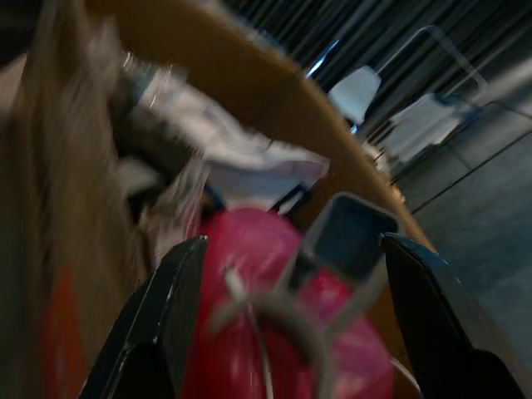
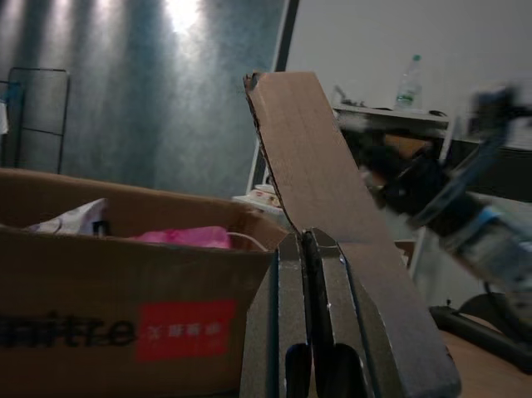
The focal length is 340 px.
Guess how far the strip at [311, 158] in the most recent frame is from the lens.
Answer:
139 millimeters
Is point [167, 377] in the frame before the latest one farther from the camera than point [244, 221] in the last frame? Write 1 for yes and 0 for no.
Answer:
0
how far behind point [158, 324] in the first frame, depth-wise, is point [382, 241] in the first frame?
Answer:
38 millimeters
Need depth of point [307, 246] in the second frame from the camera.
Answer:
102 millimeters
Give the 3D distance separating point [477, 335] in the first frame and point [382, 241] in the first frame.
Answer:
42 millimeters
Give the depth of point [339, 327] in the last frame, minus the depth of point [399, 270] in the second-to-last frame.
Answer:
-25 millimeters
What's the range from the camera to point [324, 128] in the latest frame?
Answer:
148 millimeters
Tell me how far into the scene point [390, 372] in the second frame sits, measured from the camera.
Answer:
62 millimeters
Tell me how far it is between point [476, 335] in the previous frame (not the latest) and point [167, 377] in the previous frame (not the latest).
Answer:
62 millimeters
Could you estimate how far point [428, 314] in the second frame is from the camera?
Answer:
115 millimeters
